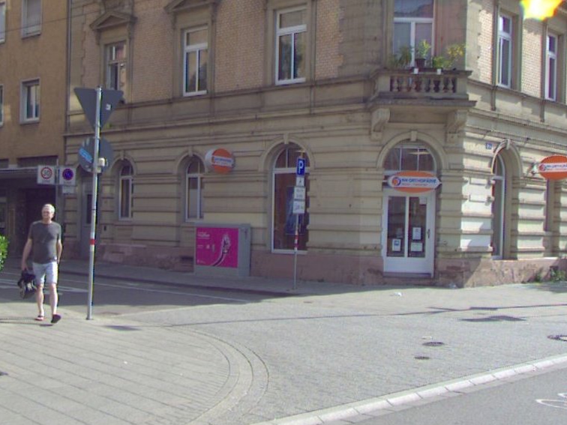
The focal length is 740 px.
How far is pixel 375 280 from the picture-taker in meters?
19.7

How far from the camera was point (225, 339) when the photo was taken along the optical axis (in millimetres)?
10154

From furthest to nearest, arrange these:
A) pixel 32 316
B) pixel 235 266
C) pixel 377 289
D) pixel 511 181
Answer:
pixel 511 181 → pixel 235 266 → pixel 377 289 → pixel 32 316

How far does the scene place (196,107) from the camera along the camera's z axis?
902 inches

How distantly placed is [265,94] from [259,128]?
3.15 ft

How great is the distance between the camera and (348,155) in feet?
66.0

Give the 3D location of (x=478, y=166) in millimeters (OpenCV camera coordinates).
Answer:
(5001, -1149, 20576)

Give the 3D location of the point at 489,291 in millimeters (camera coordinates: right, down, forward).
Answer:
(4810, 1828, 18690)

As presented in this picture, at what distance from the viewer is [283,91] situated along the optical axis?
836 inches

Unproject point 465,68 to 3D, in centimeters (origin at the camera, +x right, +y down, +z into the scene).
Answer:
(440, -341, 1935)

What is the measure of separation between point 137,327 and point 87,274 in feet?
38.5

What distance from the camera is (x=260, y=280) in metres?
20.1

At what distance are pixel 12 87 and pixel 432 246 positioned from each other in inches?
677

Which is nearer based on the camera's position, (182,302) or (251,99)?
(182,302)

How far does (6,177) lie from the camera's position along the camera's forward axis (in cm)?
2803

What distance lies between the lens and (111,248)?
81.0 ft

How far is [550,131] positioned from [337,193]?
7.49 meters

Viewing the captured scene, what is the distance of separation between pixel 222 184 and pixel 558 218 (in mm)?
10517

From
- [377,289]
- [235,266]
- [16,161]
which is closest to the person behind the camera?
[377,289]

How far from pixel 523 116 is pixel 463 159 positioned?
10.2 ft

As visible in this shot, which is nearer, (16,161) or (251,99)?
(251,99)

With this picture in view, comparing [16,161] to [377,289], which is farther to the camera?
[16,161]

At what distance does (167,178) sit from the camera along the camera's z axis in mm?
23486
